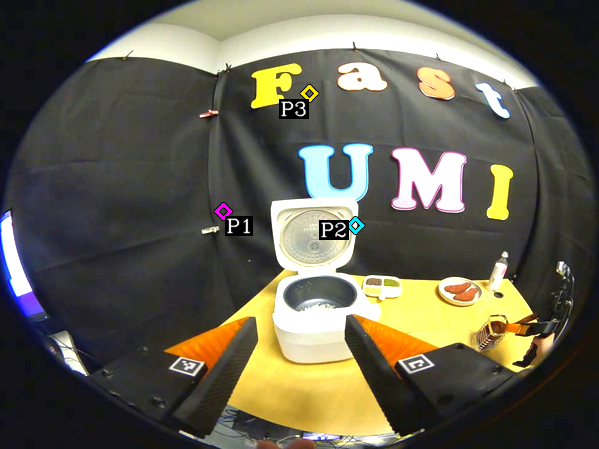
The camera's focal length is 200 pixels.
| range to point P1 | 101 cm. |
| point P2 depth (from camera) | 54 cm. |
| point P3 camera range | 76 cm. |
